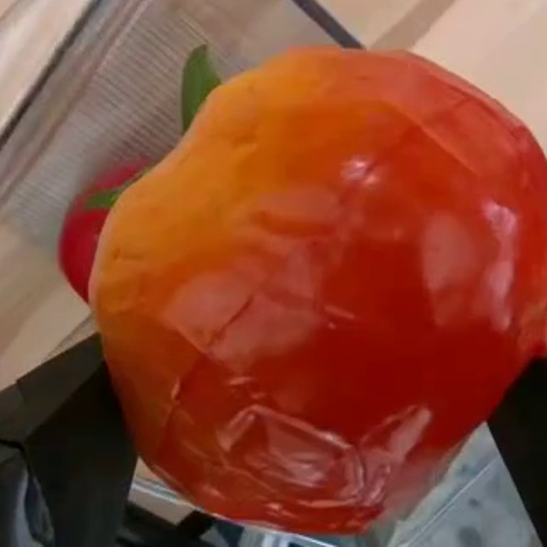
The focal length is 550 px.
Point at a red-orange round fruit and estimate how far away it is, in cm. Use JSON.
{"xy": [327, 284], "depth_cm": 6.9}
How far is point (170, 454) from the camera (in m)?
0.080
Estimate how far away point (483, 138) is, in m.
0.075
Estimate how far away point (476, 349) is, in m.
0.072
